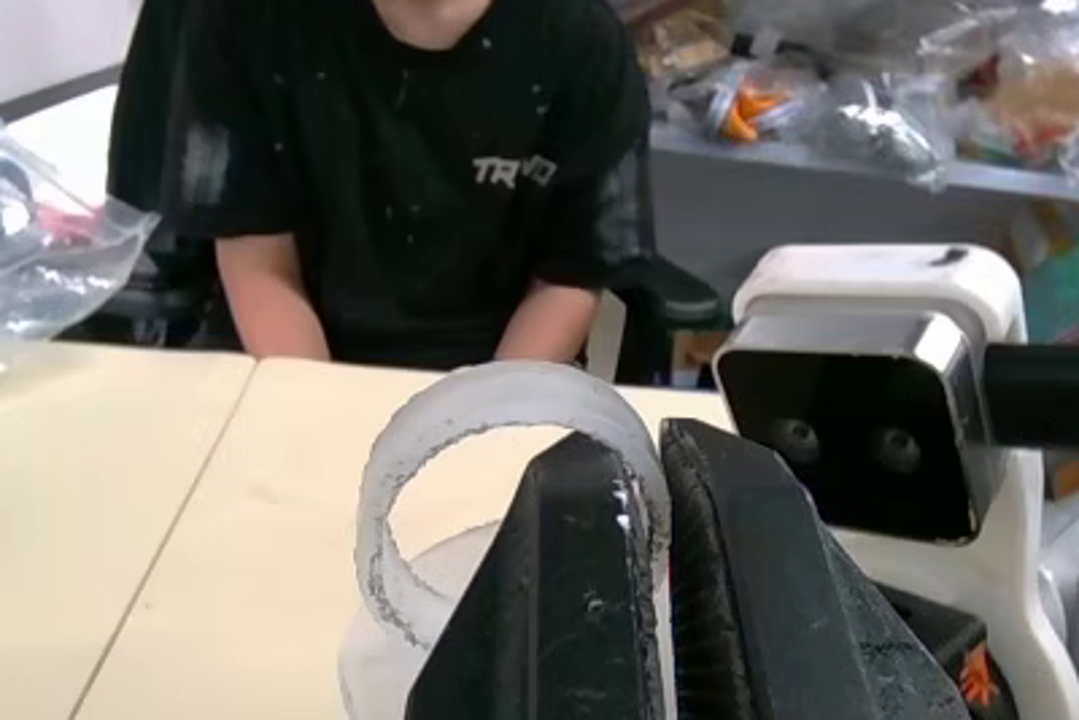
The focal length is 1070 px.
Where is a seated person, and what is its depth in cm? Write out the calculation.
Position in the image: (389, 52)
Edge pixels: (182, 48), (629, 48)
Span in pixels = 629 - 182 = 447 px
Real span ~ 38.1 cm
Distance = focal length * real span / span in pixels = 1070 * 38.1 / 447 = 91.2 cm
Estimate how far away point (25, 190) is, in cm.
55.3
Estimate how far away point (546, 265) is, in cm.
95.4
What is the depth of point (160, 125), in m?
0.96
